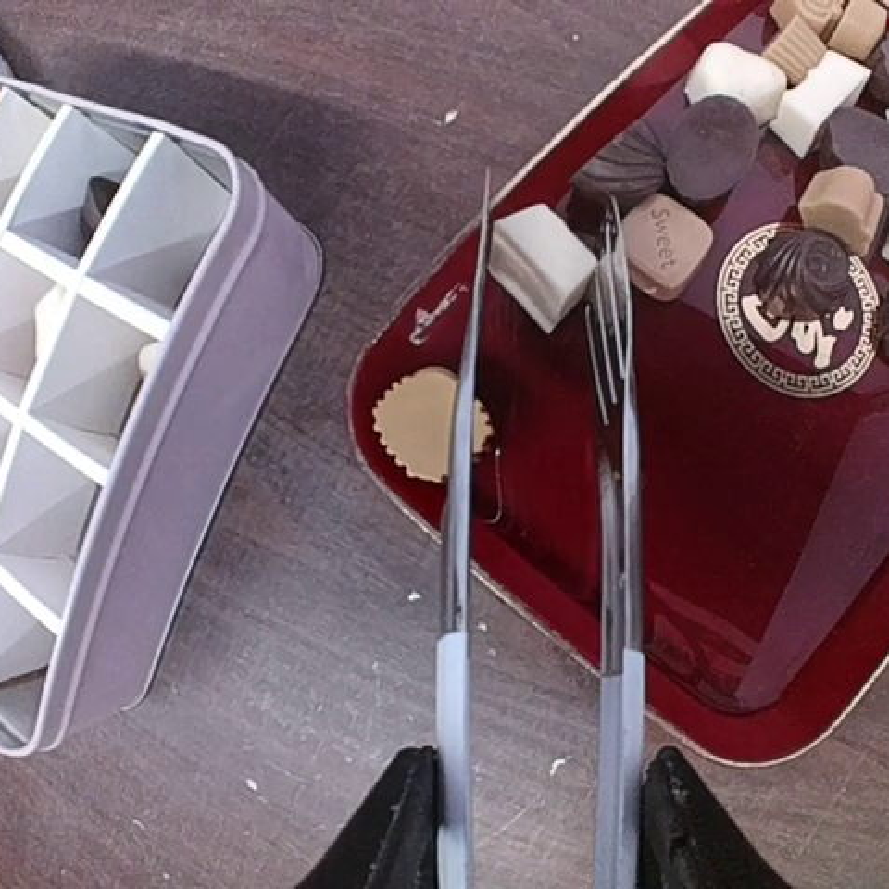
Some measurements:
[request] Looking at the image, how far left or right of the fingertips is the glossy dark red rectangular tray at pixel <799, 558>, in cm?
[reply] Right by 7.8 cm
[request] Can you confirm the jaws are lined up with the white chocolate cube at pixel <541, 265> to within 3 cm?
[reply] No
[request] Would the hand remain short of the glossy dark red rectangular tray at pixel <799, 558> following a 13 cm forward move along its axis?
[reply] No
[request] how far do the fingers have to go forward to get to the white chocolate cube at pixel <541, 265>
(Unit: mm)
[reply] About 98 mm
